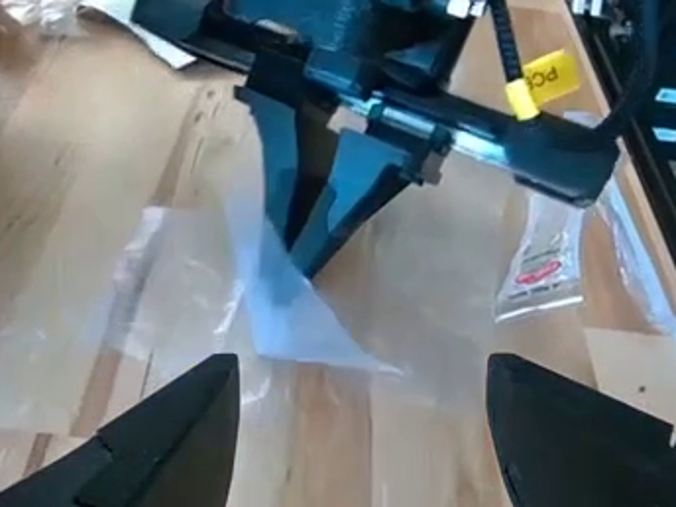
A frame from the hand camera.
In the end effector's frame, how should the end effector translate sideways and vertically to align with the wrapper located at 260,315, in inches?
It's 1.0 inches to the left and 1.8 inches down.
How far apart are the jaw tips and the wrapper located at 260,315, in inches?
I'd put it at 5.5 inches.
